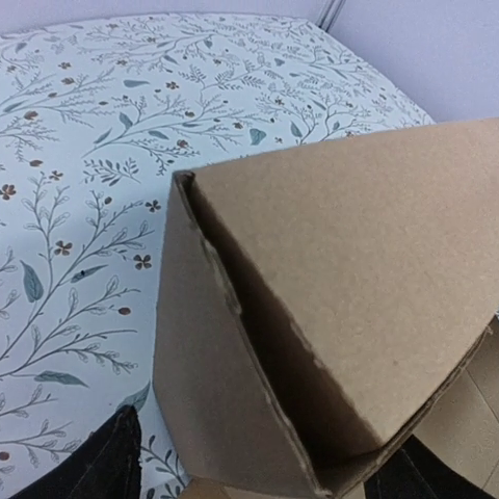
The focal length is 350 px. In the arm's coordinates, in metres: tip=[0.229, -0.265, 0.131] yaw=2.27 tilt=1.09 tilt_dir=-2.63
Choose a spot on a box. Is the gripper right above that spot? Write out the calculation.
Box: pixel (339, 272)
Going straight down, the gripper lands at: (252, 427)
Error right in the image ≈ -0.001 m
Error up in the image ≈ 0.022 m
Image right, in the arm's axes = (cos(yaw), sin(yaw)) = (cos(2.27), sin(2.27)) = (-0.644, 0.765)
Image up, in the arm's axes = (-sin(yaw), cos(yaw)) = (-0.765, -0.644)
Move = error right × image right + error up × image up = -0.001 × (-0.644, 0.765) + 0.022 × (-0.765, -0.644) = (-0.016, -0.015) m
Target = tip + move = (0.229, -0.265) + (-0.016, -0.015) = (0.213, -0.280) m
Length of the move = √((-0.016)² + (-0.015)²) = 0.022 m
Lined up (within 0.02 m)? 0.022 ≥ 0.02, so no
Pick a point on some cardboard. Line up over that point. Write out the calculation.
Cardboard: pixel (477, 430)
Going straight down, the gripper lands at: (252, 427)
Error right in the image ≈ 0.270 m
Error up in the image ≈ -0.004 m
Image right, in the arm's axes = (cos(yaw), sin(yaw)) = (cos(2.27), sin(2.27)) = (-0.644, 0.765)
Image up, in the arm's axes = (-sin(yaw), cos(yaw)) = (-0.765, -0.644)
Move = error right × image right + error up × image up = 0.270 × (-0.644, 0.765) + (-0.004) × (-0.765, -0.644) = (-0.171, 0.209) m
Target = tip + move = (0.229, -0.265) + (-0.171, 0.209) = (0.058, -0.056) m
Length of the move = √((-0.171)² + 0.209²) = 0.270 m
Lined up before moving (within 0.02 m)? 0.270 ≥ 0.02, so no
